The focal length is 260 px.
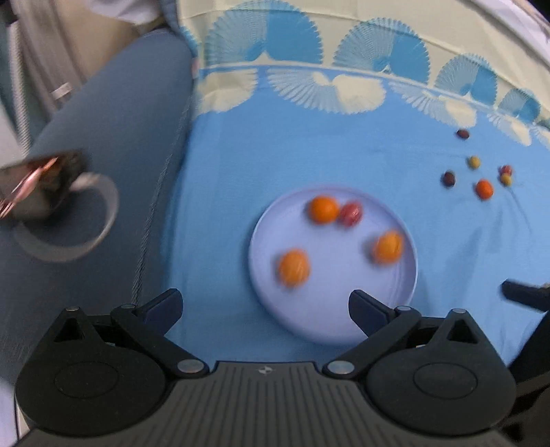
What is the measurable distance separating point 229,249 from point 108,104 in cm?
25.3

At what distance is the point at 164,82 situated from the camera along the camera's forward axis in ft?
1.123

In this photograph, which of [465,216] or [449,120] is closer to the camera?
[465,216]

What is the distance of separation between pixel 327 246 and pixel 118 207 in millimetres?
240

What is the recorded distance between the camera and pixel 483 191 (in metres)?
0.331

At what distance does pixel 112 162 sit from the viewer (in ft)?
0.738

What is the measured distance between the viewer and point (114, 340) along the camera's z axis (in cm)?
8.0

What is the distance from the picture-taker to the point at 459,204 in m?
0.337

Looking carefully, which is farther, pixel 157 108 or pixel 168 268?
pixel 157 108

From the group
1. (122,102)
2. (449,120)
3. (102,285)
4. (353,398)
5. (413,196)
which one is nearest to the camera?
(353,398)

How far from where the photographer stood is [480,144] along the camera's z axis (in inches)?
16.30

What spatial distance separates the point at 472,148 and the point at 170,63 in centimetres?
64.3

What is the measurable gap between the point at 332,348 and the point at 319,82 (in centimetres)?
53.0

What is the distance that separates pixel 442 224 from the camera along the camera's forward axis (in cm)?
31.9

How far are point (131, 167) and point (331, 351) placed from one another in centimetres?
29.6

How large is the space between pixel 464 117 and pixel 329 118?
39.6 centimetres

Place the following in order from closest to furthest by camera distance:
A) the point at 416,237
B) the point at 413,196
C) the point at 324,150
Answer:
the point at 416,237
the point at 413,196
the point at 324,150

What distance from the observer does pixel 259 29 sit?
16.79 inches

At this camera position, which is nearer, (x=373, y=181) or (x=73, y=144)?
(x=73, y=144)

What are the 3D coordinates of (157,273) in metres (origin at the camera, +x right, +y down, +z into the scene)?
(-0.129, 0.051, 0.276)

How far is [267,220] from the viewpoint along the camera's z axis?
1.010ft

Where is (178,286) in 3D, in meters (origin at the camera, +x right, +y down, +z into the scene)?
(-0.102, 0.065, 0.276)

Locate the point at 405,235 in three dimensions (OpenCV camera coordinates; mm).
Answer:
(172, 8, 288)
